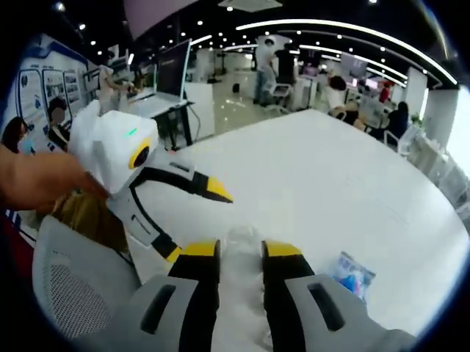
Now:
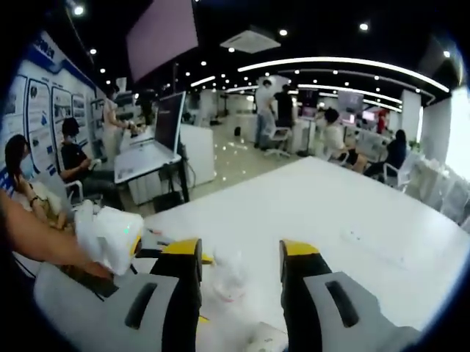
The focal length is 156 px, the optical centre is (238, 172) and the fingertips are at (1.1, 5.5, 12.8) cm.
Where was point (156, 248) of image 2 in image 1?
[168, 169]
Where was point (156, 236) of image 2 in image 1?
[170, 155]
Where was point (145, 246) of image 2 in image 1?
[154, 165]
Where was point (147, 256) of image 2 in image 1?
[156, 179]
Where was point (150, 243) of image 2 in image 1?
[162, 162]
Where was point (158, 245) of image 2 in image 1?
[172, 166]
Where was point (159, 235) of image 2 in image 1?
[174, 154]
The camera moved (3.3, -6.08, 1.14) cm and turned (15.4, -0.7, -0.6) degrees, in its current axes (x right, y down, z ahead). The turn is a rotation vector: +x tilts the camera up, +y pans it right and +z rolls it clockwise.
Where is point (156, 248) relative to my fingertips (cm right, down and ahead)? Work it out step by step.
In image 1: (168, 169)
Lens distortion: too large to triangulate
Depth ~ 17.7 cm
Right of the camera ~ -11.4 cm
Down from the camera ~ 10.5 cm
From the fingertips = (right, down, depth) - fingertips = (-11.4, 10.5, 17.7) - (1.1, 5.5, 12.8) = (-12.5, 5.0, 4.9) cm
Between the fingers? no
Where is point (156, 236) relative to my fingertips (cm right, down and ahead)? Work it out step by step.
In image 1: (170, 155)
Lens distortion: too large to triangulate
Depth ~ 19.0 cm
Right of the camera ~ -11.9 cm
Down from the camera ~ 9.3 cm
From the fingertips = (right, down, depth) - fingertips = (-11.9, 9.3, 19.0) - (1.1, 5.5, 12.8) = (-13.0, 3.8, 6.2) cm
Between the fingers? no
